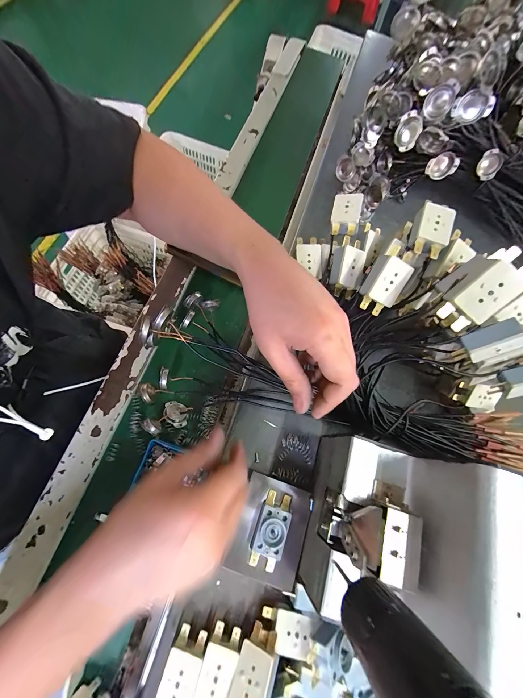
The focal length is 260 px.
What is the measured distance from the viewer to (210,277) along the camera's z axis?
378 millimetres

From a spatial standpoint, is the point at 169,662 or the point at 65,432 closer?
the point at 169,662

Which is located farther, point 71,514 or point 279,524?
point 71,514

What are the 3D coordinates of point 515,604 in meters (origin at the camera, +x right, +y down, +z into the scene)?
(0.134, 0.134, 0.135)

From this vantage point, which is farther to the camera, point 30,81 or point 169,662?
point 169,662

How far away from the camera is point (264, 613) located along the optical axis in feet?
0.740

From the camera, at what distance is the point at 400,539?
0.577ft

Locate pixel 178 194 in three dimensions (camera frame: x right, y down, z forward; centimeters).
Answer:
(-7.9, -14.7, 24.5)

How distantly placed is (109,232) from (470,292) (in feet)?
3.327

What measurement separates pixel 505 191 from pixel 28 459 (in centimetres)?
73.3

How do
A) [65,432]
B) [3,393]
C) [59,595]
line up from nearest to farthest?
[59,595]
[3,393]
[65,432]

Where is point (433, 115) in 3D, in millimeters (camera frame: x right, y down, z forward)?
(197, -267, 294)

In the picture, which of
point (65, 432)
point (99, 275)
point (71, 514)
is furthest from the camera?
point (99, 275)

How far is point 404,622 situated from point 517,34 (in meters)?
0.684

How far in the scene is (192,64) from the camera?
6.070ft

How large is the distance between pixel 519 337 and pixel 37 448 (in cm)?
45.8

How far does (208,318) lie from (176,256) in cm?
12.3

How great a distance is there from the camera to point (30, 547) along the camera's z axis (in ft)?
0.846

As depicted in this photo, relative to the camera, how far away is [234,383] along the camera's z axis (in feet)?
1.085

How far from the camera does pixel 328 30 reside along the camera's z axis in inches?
32.55

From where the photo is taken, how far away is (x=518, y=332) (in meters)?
0.192

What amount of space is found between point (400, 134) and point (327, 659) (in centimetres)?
50.7

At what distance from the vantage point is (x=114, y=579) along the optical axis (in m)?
0.159
